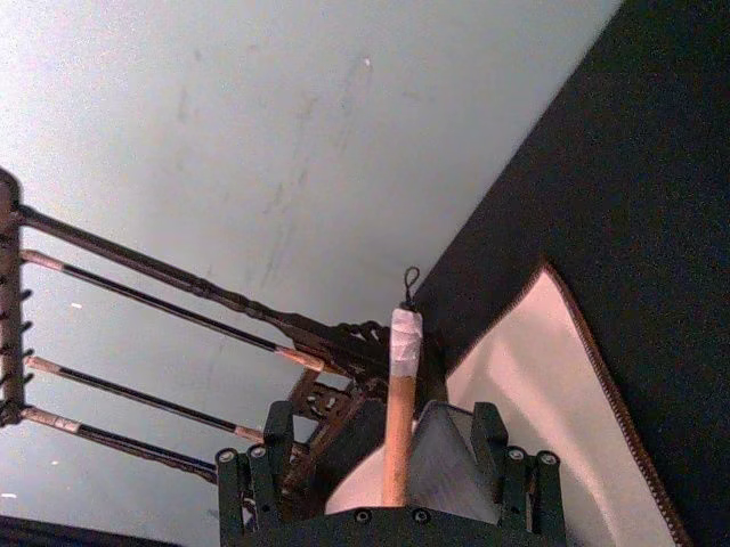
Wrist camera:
Q: nearer the camera? the point at (512, 340) or the point at (447, 450)
(A) the point at (447, 450)
(B) the point at (512, 340)
A: A
Q: distance camera the point at (452, 144)
(A) 133 millimetres
(B) 194 millimetres
(C) 412 millimetres
(D) 282 millimetres
A: C
Q: What's the range from the camera to the point at (325, 157)?
(A) 426 millimetres
(B) 209 millimetres
A: A
Q: Would you say the point at (724, 270) sits under 100 millimetres away from the camera?
(A) Yes
(B) No
A: B
Q: What's the distance from my viewpoint to the point at (504, 188)?
(A) 399 millimetres
(B) 275 millimetres
(C) 579 millimetres
(D) 190 millimetres
A: A
Q: how far away is the point at (19, 114) from the camera in this shot
(A) 414 millimetres
(B) 200 millimetres
A: A
